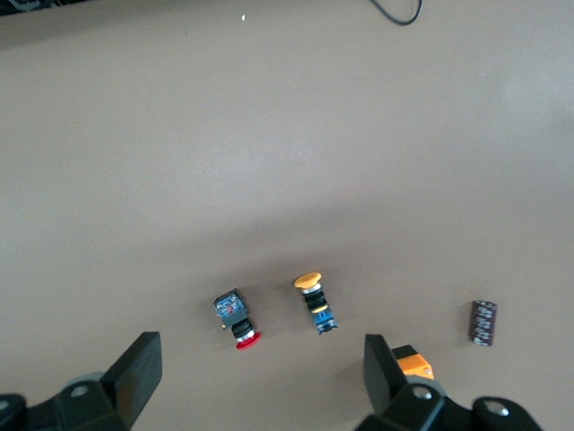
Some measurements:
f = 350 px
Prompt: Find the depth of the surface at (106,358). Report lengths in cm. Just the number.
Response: 49.7

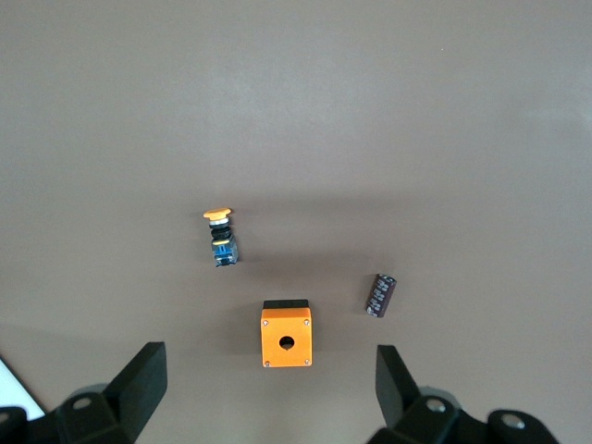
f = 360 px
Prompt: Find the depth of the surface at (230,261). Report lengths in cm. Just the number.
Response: 52.0

